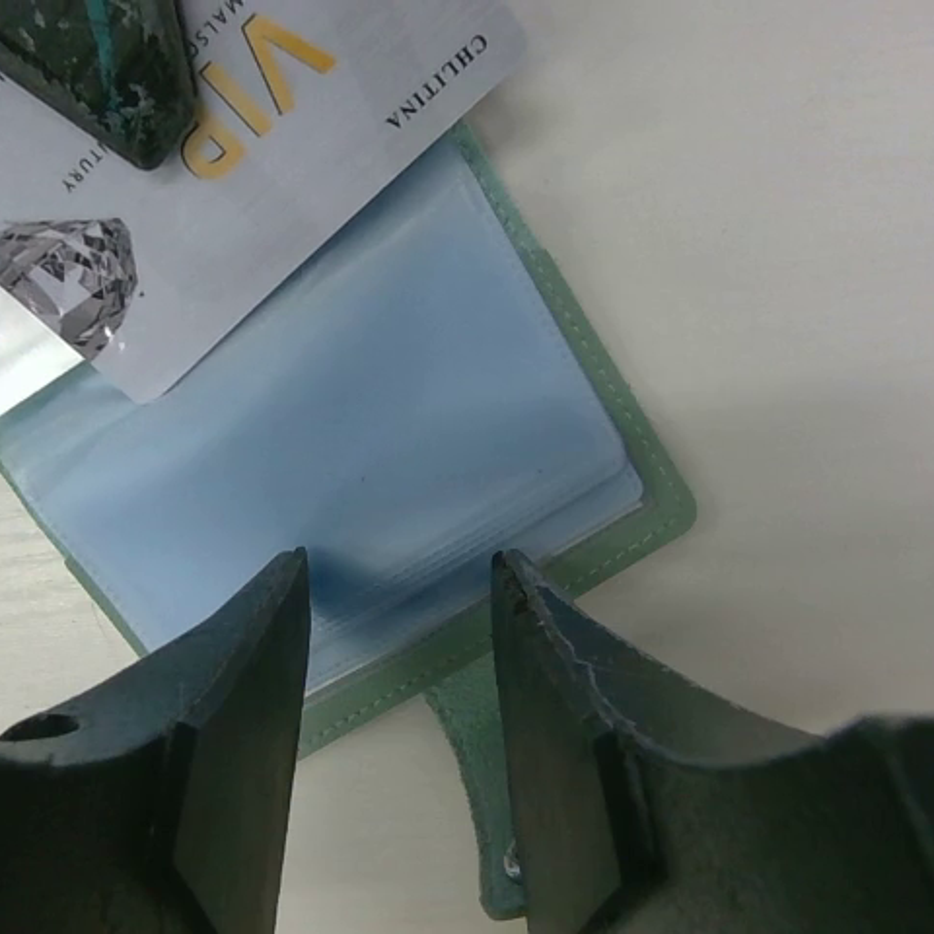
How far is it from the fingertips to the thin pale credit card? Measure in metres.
0.068 m
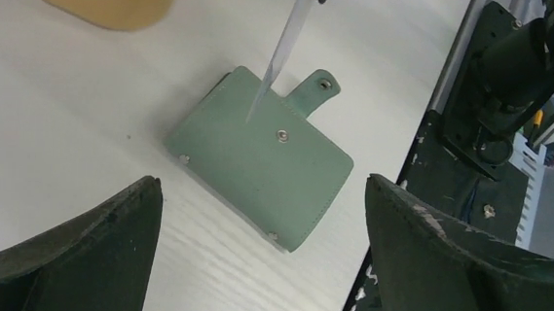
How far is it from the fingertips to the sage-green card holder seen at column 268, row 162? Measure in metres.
0.116 m
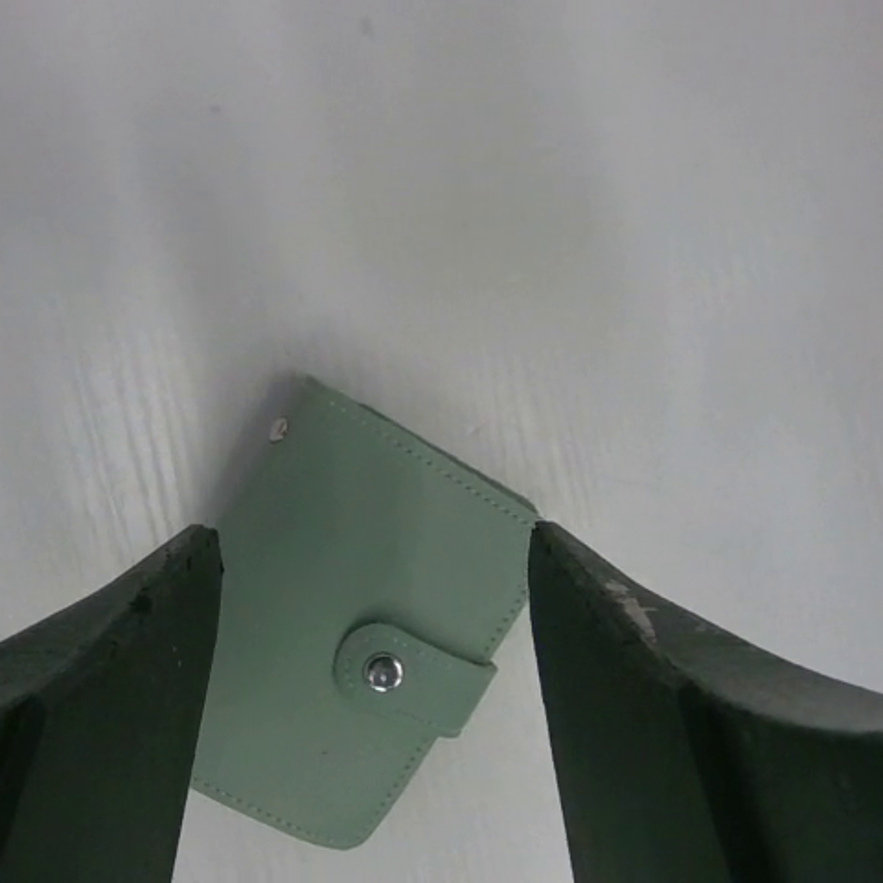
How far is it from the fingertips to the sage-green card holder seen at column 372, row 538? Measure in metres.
0.048 m
